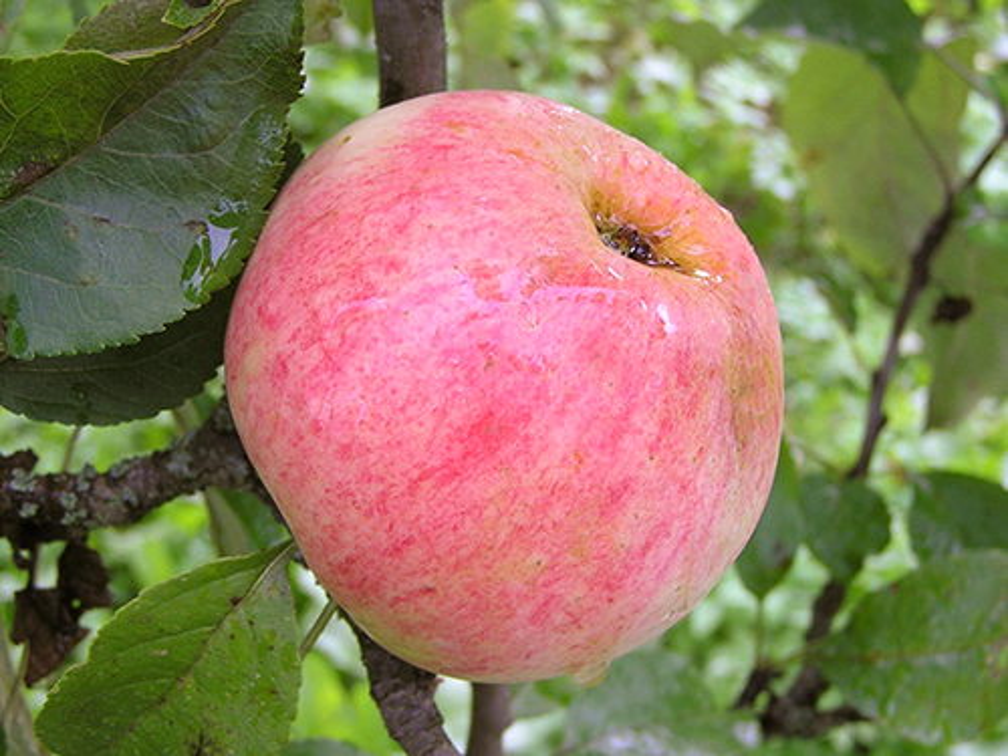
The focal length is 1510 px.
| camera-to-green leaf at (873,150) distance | 37.3 cm |
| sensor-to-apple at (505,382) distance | 18.7 cm |
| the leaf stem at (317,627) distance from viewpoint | 22.4 cm |
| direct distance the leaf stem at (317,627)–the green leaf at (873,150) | 21.2 cm |
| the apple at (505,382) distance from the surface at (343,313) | 2.3 cm |
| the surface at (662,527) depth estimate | 19.4 cm |
